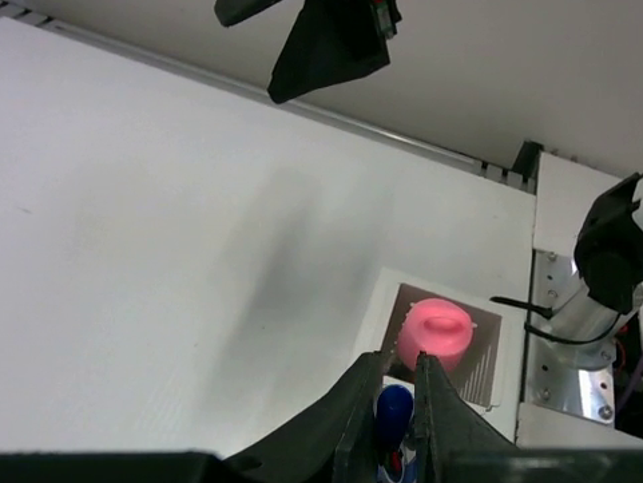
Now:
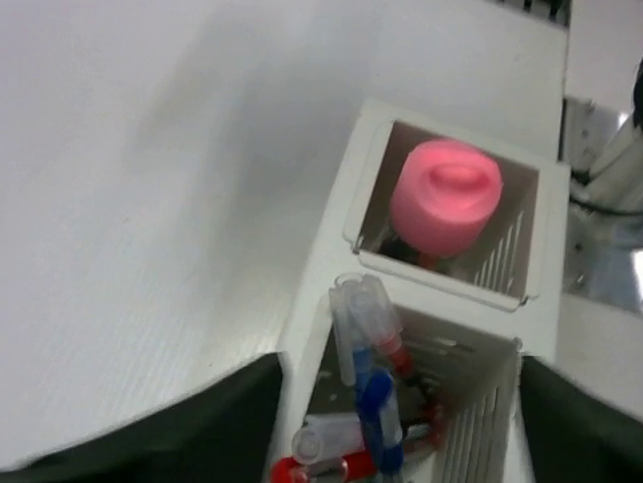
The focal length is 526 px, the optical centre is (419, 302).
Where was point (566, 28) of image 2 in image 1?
[534, 193]
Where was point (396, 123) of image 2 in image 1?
[402, 285]
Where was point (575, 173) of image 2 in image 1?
[540, 310]
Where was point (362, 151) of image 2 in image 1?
[379, 305]
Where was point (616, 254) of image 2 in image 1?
[577, 373]
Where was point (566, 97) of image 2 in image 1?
[534, 248]
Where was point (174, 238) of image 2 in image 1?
[231, 360]
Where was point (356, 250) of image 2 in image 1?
hidden
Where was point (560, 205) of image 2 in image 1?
[517, 340]
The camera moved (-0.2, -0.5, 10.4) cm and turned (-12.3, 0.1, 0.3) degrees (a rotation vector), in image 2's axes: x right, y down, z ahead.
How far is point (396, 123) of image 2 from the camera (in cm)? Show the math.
Match in image 1: (402, 285)
Lens distortion: small
Corrected for the turn = (402, 285) rotated by (12.3, -0.1, -0.3) degrees = (400, 169)
Shift in y = 169 − 123 = 46 px
Pixels from centre = 169 − 302 = -133 px
Depth = (focal length × move down − pixels from centre × move ahead) / shift = (526 × (-0.5) − (-133) × 10.4) / 46 = (-263 − (-1383.2)) / 46 = 1120.2 / 46 = 24.4 cm
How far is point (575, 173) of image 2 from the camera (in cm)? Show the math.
Match in image 1: (540, 310)
Lens distortion: small
Corrected for the turn = (540, 310) rotated by (12.3, -0.1, -0.3) degrees = (541, 195)
Shift in x = 541 − 575 = -34 px
Pixels from centre = 541 − 419 = 122 px
Depth = (focal length × move right − pixels from centre × move ahead) / shift = (526 × (-0.2) − 122 × 10.4) / (-34) = (-105.2 − 1268.8) / (-34) = -1374 / (-34) = 40.4 cm
